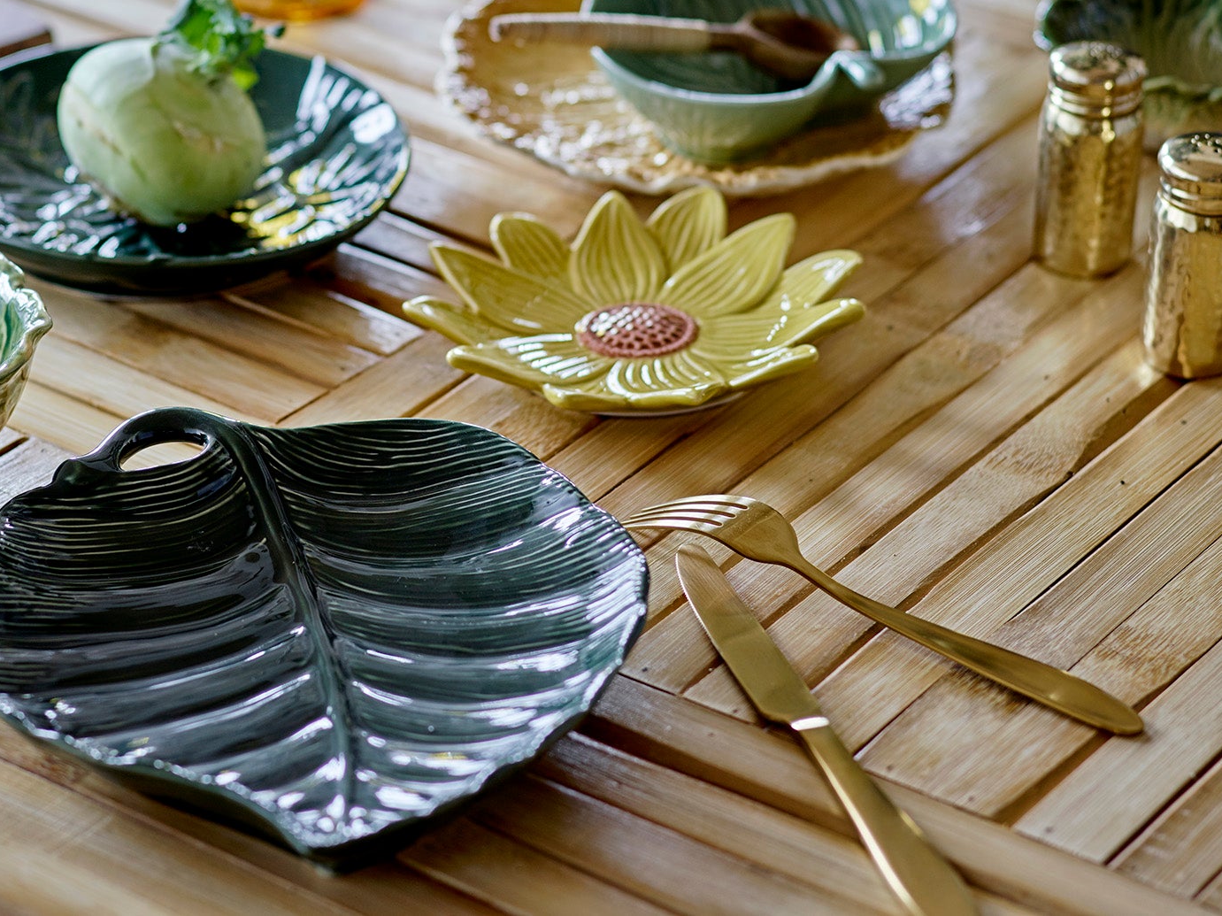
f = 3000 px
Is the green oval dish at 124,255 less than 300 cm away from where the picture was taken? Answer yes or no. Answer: Yes
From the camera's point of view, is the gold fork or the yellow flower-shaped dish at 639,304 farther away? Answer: The yellow flower-shaped dish
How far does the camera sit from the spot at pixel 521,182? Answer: 133 cm
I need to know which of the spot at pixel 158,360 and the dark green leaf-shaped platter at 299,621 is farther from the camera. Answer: The spot at pixel 158,360
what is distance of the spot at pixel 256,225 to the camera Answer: 126 cm
